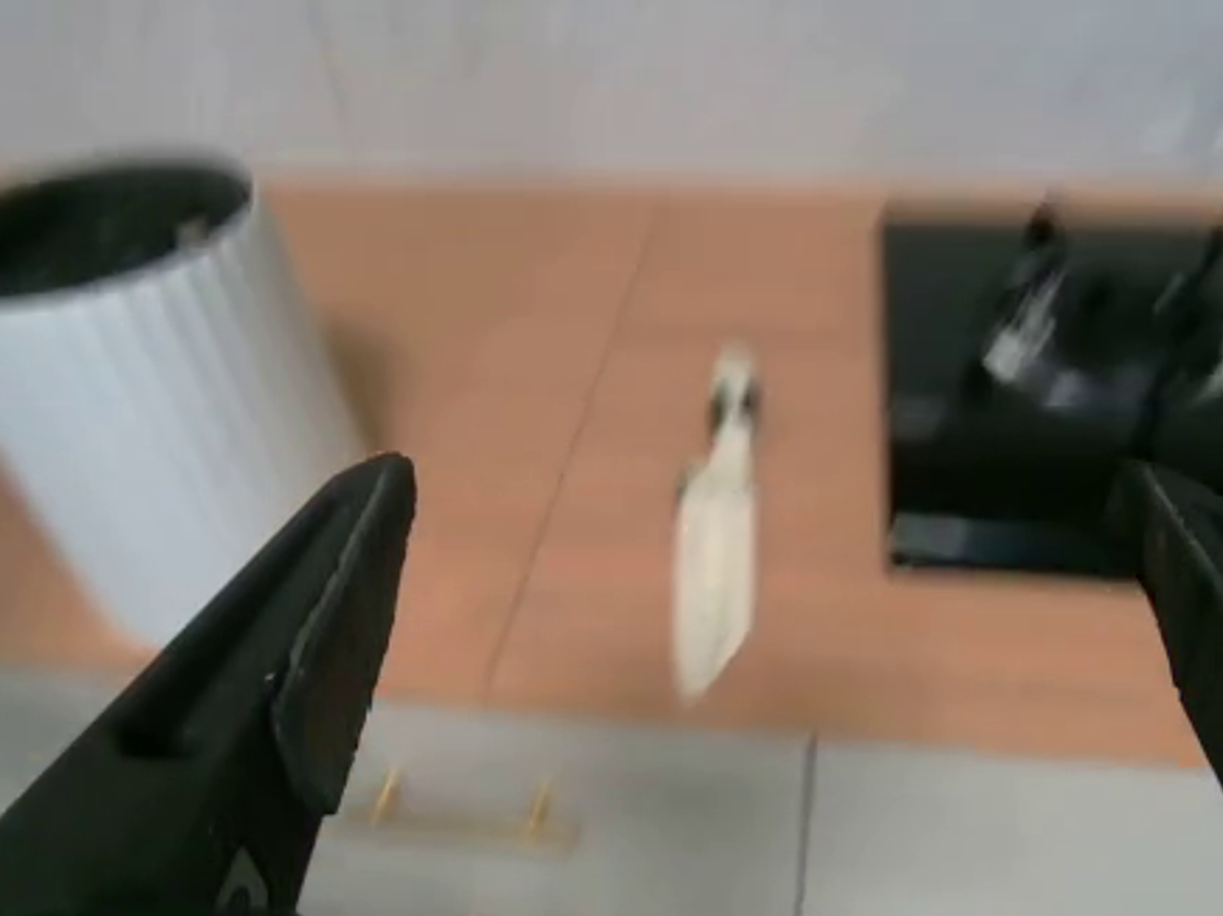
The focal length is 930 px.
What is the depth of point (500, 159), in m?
0.90
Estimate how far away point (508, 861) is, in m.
0.40
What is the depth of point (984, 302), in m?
0.67
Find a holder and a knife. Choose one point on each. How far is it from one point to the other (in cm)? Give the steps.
Holder: pixel (136, 381), depth ≈ 37.9 cm
Knife: pixel (717, 528), depth ≈ 51.6 cm
Offset in the image plane ≈ 25.0 cm
Depth offset = 51.6 − 37.9 = 13.7 cm
Straight-line distance = √(offset in the image plane² + depth offset²) = √(25.0² + 13.7²) = 28.5 cm
